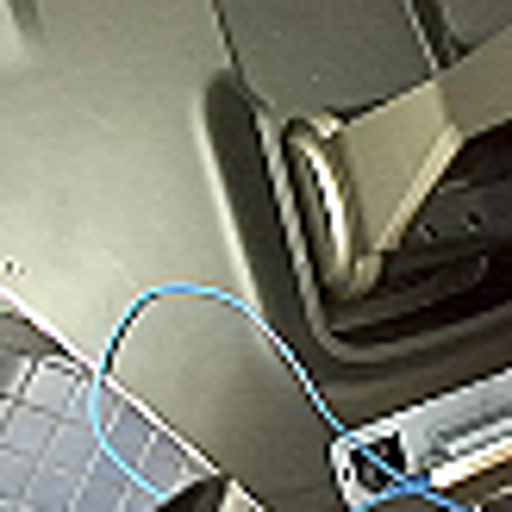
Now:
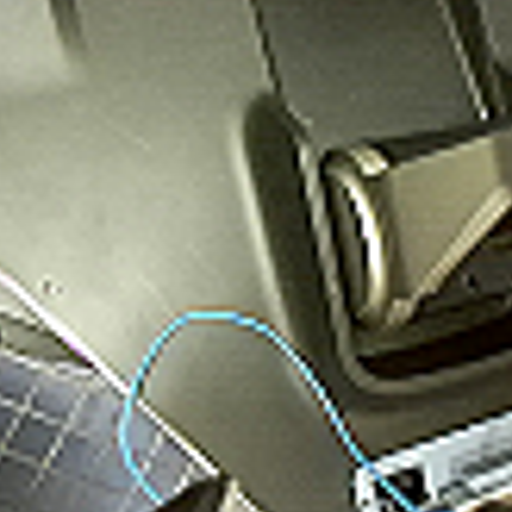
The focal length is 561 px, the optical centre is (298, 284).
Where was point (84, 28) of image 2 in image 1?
[40, 11]
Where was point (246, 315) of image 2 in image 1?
[208, 284]
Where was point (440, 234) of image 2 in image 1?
[396, 182]
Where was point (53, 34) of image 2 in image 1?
[9, 18]
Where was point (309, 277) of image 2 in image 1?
[275, 248]
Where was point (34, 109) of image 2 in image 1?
out of view
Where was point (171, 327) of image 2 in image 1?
[137, 301]
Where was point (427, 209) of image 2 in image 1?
[380, 161]
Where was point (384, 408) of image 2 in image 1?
[358, 377]
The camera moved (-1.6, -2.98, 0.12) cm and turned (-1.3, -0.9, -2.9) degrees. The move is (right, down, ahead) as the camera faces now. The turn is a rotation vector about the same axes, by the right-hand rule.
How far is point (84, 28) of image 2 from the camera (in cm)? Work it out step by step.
Match in image 1: (40, 11)
Lens distortion: small
Without the rotation = (40, 11) rotated by (1.3, 0.9, 2.9) degrees = (62, -16)
Shift in y = -16 - 28 = -44 px
Pixels from centre = -16 - 284 = -300 px
Depth = (focal length · move down - pixels from centre · move ahead) / shift = (561 · (-2.98) - (-300) · 0.12) / (-44) = (-1671.78 - (-36)) / (-44) = -1635.78 / (-44) = 37.2 cm
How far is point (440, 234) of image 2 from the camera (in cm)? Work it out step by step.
Match in image 1: (396, 182)
Lens distortion: small
Without the rotation = (396, 182) rotated by (1.3, 0.9, 2.9) degrees = (411, 174)
Shift in y = 174 - 234 = -60 px
Pixels from centre = 174 - 284 = -110 px
Depth = (focal length · move down - pixels from centre · move ahead) / shift = (561 · (-2.98) - (-110) · 0.12) / (-60) = (-1671.78 - (-13.2)) / (-60) = -1658.58 / (-60) = 27.6 cm
